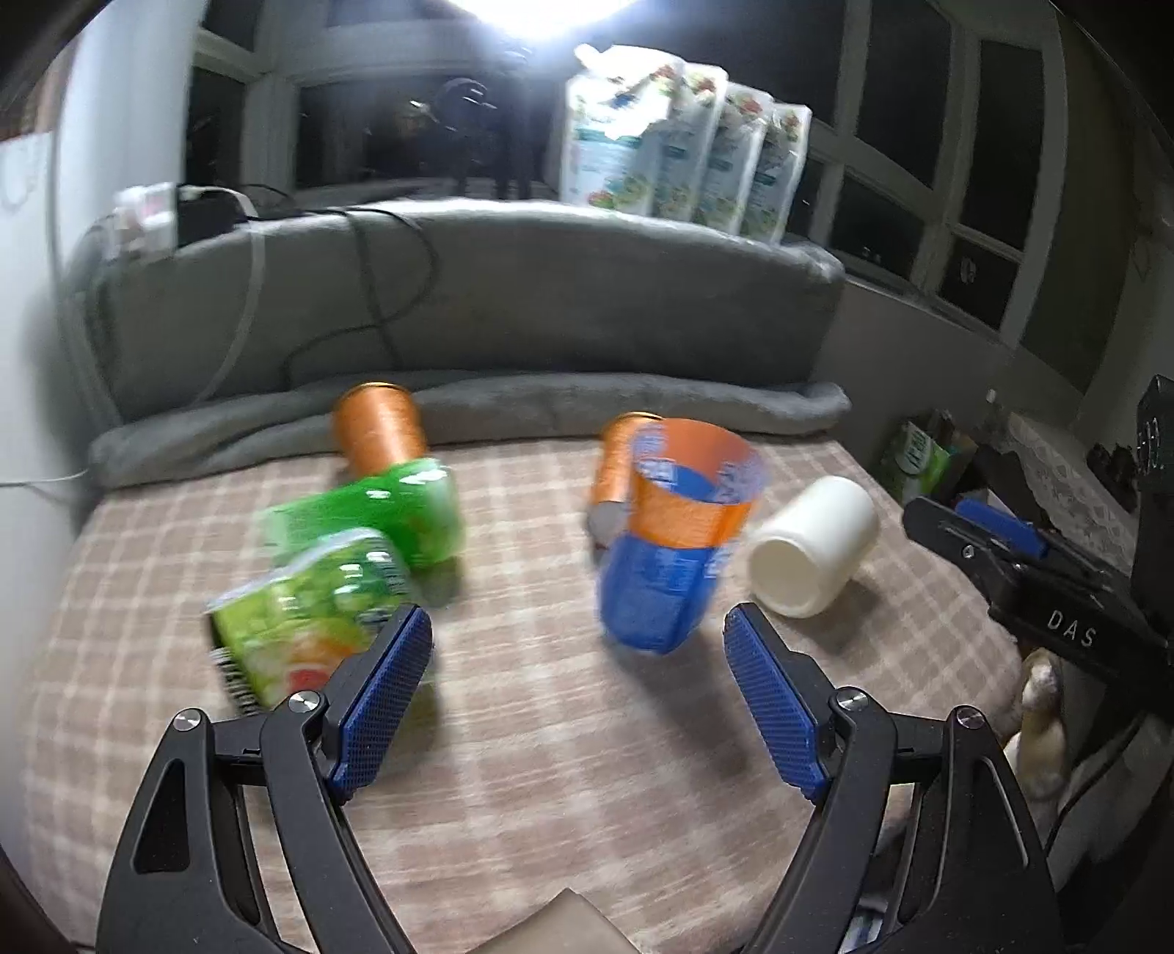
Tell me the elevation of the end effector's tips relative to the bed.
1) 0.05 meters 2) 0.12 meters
2) 0.12 meters
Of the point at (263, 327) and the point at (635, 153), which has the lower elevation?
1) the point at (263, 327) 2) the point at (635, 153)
1) the point at (263, 327)
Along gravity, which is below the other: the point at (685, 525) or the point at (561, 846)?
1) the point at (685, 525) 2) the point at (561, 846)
2) the point at (561, 846)
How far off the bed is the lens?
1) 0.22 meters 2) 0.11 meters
1) 0.22 meters
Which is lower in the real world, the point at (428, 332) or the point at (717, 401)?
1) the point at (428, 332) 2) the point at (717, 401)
2) the point at (717, 401)
